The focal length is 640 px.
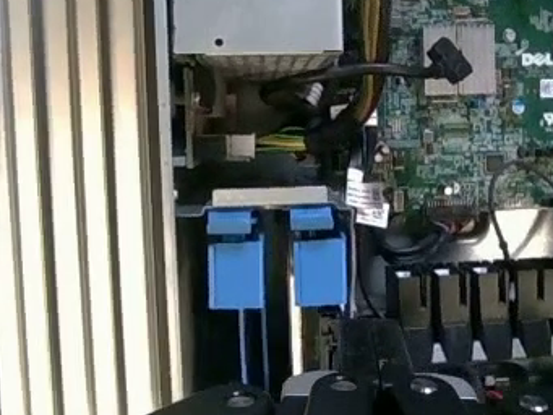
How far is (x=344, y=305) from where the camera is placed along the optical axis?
0.872 feet

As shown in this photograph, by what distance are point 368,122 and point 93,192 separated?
18.2 cm

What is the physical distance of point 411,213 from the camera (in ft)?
1.29

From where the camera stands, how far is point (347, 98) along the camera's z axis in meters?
0.37

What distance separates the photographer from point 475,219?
0.40m

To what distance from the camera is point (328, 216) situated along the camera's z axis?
0.25 m

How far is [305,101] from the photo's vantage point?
1.237ft

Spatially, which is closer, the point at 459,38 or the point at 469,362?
the point at 469,362

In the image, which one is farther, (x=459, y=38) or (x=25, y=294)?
(x=25, y=294)

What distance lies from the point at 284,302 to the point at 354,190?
8.1 cm

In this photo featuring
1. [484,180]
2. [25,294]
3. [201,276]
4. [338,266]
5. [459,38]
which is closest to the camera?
[338,266]

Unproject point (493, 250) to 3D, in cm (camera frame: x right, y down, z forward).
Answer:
(14.0, 2.8, 40.5)

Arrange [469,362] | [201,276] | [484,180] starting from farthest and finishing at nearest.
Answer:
[484,180]
[469,362]
[201,276]

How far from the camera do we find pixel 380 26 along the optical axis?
29.9cm

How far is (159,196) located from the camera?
234 millimetres

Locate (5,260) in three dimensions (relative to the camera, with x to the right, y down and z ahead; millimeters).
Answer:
(-170, 33, 416)

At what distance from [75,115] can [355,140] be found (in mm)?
180

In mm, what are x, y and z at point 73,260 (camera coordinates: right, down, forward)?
(-127, 33, 413)

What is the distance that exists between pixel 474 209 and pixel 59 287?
0.27 meters

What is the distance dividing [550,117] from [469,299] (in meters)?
0.14

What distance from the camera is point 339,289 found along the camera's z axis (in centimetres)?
25.7

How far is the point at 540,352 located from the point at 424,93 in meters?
0.16

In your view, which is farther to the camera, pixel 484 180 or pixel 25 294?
pixel 25 294
